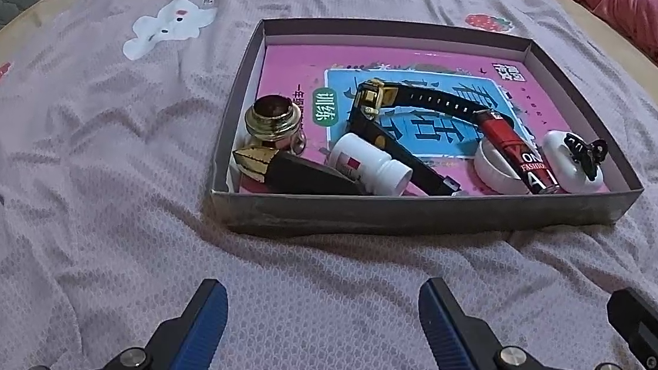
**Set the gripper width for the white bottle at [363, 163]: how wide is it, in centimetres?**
~2.3 cm

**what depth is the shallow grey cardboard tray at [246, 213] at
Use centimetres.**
~19.3 cm

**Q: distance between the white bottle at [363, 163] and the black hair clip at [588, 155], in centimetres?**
~16.5 cm

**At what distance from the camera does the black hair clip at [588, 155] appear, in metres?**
~0.206 m

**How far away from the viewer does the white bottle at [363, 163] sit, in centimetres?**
~20.7 cm

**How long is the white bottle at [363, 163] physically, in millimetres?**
~49 mm

